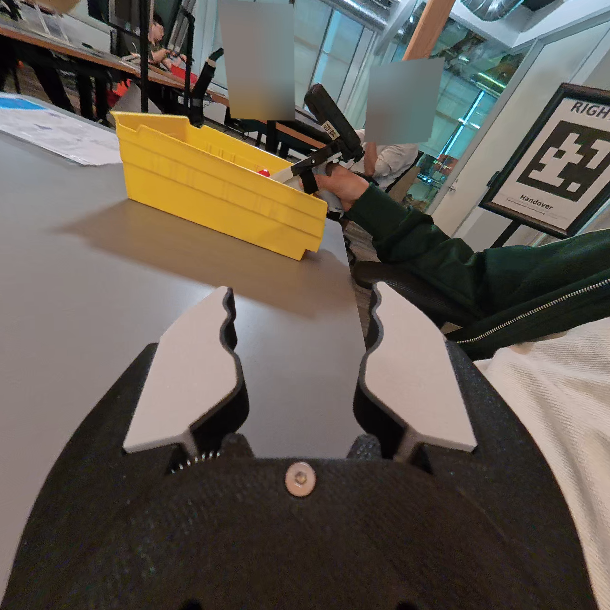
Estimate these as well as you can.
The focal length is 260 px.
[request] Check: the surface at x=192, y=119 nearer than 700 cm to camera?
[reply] yes
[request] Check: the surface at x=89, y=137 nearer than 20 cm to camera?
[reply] no
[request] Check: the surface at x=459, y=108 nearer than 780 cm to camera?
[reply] yes
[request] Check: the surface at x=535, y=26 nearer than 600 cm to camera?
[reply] yes
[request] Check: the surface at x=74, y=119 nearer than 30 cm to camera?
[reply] no
